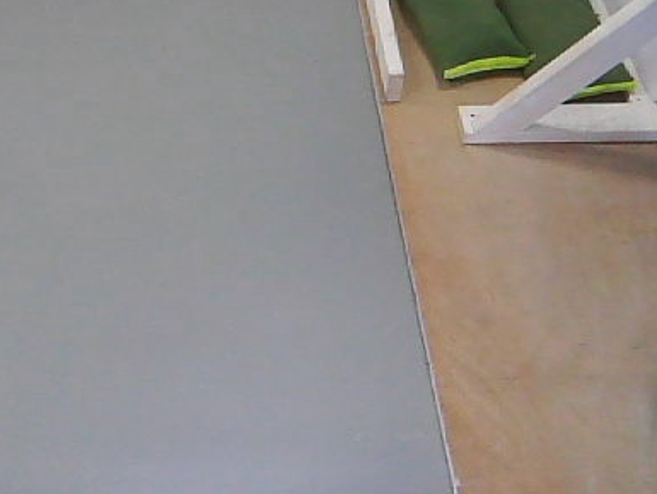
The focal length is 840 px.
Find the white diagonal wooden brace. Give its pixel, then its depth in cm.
(563, 76), 158.0 cm
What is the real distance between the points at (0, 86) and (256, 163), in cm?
61.0
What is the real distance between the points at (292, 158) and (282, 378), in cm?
48.5
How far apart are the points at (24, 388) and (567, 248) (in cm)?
100.1
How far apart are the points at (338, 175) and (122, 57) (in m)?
0.592
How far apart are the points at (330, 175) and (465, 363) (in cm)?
46.6
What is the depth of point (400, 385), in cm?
139.5
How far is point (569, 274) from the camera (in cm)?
152.5
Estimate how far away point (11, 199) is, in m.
1.644
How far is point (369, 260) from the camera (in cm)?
154.7
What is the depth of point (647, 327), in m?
1.429
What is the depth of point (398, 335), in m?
1.447
